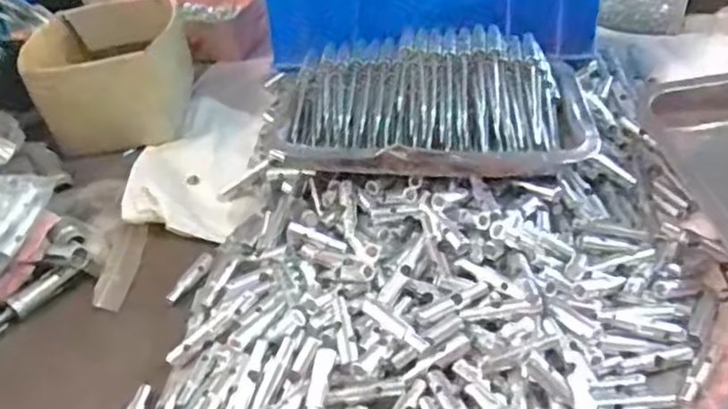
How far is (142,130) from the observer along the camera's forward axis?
2.116 ft

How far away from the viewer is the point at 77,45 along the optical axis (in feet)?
2.483

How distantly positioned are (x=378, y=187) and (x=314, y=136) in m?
0.075

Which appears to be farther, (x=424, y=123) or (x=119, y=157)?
(x=119, y=157)

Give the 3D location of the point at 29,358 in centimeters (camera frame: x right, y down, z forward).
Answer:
(-23.4, 10.8, 46.7)

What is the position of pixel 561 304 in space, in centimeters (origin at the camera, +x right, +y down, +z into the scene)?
(12.4, 6.3, 42.1)

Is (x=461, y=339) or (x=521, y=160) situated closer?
(x=461, y=339)

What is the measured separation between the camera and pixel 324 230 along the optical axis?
0.503m

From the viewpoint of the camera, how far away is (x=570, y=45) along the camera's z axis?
25.31 inches

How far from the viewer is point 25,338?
18.96 inches

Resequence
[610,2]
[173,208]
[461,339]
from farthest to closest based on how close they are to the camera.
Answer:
1. [610,2]
2. [173,208]
3. [461,339]

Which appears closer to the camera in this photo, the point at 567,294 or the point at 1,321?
the point at 567,294

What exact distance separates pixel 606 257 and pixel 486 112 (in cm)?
15.4

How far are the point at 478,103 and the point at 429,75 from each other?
48 mm

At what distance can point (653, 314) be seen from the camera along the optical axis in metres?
0.427

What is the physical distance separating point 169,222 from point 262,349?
0.611ft

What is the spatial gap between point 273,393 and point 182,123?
1.271ft

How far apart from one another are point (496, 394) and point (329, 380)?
0.326 feet

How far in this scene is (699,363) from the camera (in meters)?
0.408

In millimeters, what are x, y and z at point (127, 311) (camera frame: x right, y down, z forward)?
(-177, 80, 502)

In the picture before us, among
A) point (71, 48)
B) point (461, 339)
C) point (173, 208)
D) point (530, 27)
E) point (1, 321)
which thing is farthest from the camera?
point (71, 48)

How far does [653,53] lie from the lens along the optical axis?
0.703m

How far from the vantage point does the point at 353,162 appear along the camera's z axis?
0.500m
